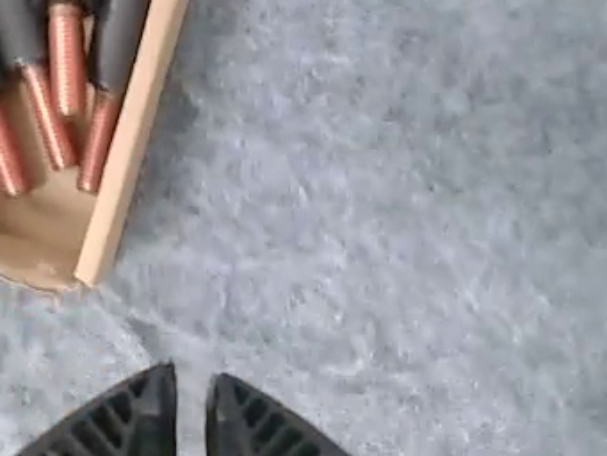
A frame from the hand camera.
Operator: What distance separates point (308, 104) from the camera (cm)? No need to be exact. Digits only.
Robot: 25
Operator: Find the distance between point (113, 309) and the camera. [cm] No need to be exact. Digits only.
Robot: 25
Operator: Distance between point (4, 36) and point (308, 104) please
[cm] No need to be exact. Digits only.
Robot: 9
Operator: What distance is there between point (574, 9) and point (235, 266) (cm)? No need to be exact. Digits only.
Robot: 13
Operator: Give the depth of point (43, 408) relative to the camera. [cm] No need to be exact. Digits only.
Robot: 25
